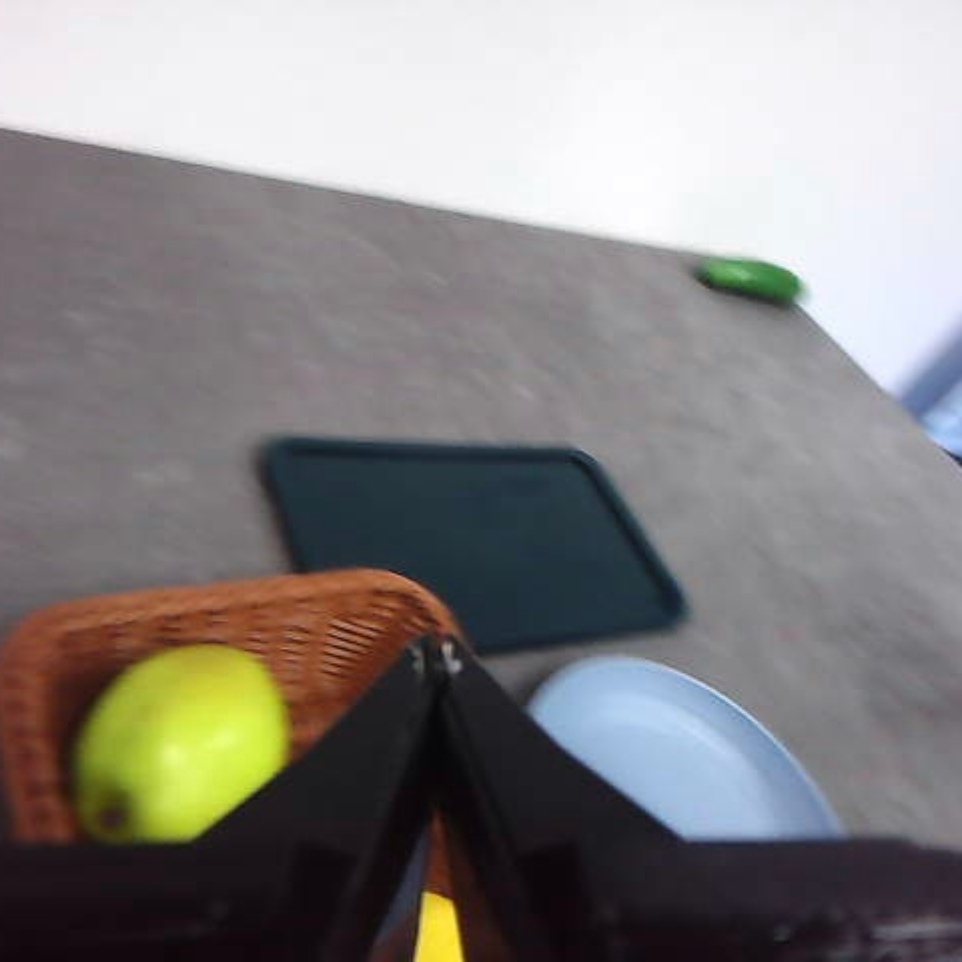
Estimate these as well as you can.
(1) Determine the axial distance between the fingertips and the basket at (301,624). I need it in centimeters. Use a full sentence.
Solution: The remaining forward travel before the fingers are even with the basket at (301,624) is 24.6 centimeters.
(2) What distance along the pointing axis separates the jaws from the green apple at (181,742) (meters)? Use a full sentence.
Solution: Looking down the gripper's axis, the fingertips are behind the green apple at (181,742) by 0.144 meters.
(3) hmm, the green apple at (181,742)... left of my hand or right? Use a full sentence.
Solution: The green apple at (181,742) lies to the gripper's left.
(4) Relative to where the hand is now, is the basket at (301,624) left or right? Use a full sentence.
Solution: In this image, the basket at (301,624) sits on the gripper's left.
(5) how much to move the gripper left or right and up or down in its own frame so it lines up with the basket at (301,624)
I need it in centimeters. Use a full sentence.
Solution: To line the gripper up with the basket at (301,624) in its own frame, it should move 6.0 centimeters left and 13.2 centimeters down.
